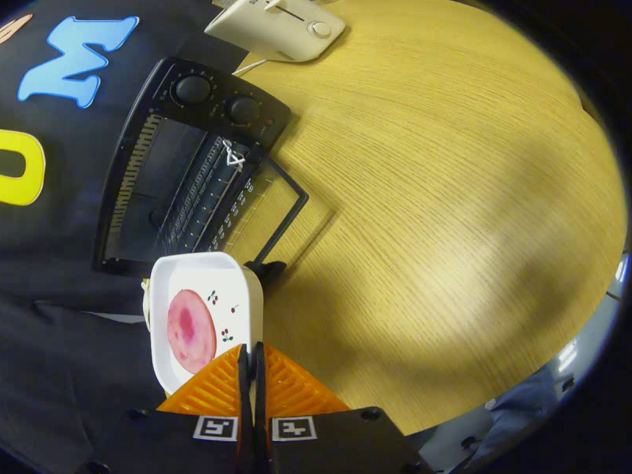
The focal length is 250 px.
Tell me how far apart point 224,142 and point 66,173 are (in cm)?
63.7

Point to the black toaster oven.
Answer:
(186, 168)

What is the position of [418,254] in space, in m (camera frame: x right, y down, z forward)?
(0.075, 0.013, 0.171)

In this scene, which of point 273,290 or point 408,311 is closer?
point 408,311

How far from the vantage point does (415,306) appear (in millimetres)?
165

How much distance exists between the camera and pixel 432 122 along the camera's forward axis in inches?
6.75

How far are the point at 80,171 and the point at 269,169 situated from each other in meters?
0.653

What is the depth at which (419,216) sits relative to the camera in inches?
6.82

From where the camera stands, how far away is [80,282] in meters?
0.638

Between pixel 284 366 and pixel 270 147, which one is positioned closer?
pixel 284 366

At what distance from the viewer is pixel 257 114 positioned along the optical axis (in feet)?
0.816

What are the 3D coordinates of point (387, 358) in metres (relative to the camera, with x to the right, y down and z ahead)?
(0.061, 0.104, 0.167)

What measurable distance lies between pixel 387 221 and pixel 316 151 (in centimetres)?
12.0

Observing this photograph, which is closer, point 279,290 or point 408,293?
point 408,293

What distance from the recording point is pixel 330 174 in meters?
0.235

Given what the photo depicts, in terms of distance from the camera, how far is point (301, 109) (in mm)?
286

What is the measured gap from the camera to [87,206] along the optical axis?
0.537 metres

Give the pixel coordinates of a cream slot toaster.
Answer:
[276, 23]

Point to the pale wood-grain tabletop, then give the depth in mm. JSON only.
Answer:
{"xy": [440, 192], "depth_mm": 165}

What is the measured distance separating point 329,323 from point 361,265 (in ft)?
0.213

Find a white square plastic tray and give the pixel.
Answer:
(208,277)
